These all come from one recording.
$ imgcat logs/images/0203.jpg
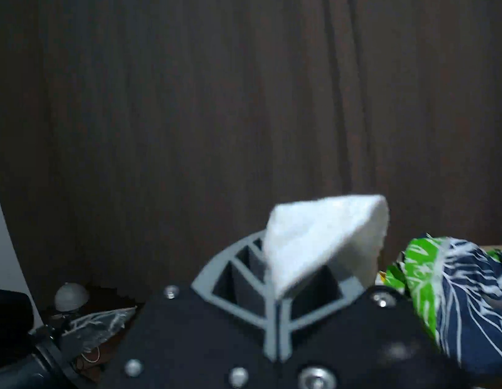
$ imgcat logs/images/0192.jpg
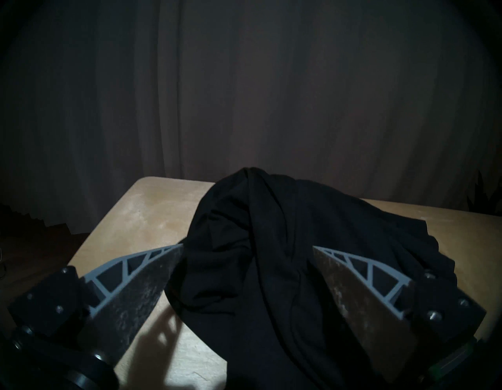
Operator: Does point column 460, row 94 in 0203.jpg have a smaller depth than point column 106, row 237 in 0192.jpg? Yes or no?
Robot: No.
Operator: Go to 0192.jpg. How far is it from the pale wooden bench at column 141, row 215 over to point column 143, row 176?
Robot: Roughly 789mm.
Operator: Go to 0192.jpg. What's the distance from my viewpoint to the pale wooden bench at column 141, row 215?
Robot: Roughly 222mm.
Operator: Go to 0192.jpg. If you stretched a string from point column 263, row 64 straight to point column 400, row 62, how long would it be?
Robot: Roughly 567mm.
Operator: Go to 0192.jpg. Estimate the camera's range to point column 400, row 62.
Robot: Roughly 617mm.
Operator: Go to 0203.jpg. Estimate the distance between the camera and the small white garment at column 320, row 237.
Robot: Roughly 96mm.
